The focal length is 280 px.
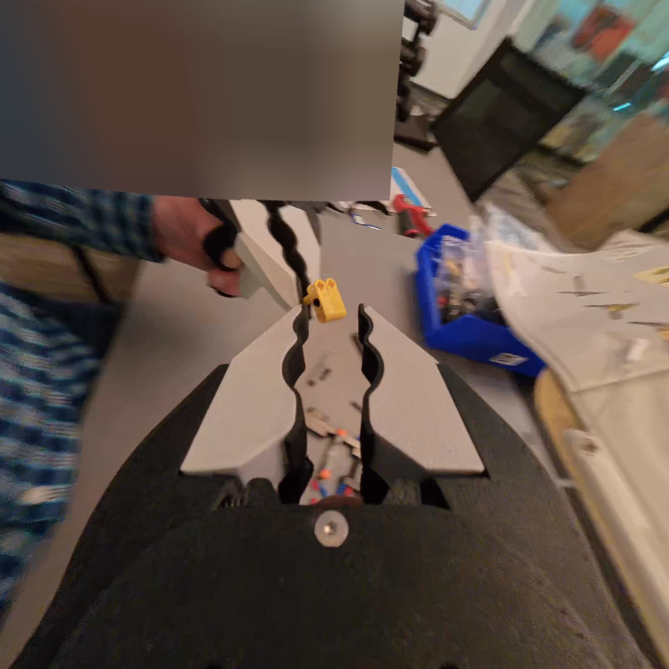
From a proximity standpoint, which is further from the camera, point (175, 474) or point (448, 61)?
point (448, 61)

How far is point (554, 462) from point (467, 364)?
0.18m

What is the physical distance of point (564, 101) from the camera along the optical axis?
79.6cm

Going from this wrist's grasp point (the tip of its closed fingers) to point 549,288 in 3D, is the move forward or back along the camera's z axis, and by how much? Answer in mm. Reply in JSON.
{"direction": "forward", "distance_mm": 195}

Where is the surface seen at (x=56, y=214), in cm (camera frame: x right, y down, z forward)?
(-22.4, -9.7, 22.6)

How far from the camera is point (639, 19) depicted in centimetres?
332.9

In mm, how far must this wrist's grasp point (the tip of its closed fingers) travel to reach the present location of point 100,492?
266

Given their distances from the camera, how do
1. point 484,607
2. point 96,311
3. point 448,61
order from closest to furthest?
1. point 484,607
2. point 96,311
3. point 448,61

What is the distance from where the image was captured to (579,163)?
449.9 centimetres

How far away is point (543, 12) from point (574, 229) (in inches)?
117.58

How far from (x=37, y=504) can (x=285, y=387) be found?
0.22m

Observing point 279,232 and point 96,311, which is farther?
point 96,311

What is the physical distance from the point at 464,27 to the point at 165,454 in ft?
18.56

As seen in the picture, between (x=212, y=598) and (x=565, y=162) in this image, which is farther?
(x=565, y=162)

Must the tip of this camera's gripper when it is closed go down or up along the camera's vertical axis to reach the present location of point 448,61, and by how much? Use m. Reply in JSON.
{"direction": "up", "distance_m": 3.791}

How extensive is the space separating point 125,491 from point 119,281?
1307 millimetres

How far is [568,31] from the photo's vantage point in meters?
3.50

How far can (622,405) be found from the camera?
0.691 ft

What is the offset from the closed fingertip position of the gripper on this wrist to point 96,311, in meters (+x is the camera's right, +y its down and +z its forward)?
(-0.295, -0.013, 0.194)

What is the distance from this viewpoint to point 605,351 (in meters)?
0.23

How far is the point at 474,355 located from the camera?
0.46 m

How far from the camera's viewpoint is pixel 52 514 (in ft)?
0.62

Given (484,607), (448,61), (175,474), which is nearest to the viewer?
(484,607)

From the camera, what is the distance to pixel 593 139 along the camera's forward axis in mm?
4265

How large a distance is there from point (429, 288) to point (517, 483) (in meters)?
0.43

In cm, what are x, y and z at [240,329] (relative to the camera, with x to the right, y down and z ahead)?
(-12.2, -0.6, 36.5)

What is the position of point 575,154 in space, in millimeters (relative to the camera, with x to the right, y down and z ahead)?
(3779, -2833, 4409)
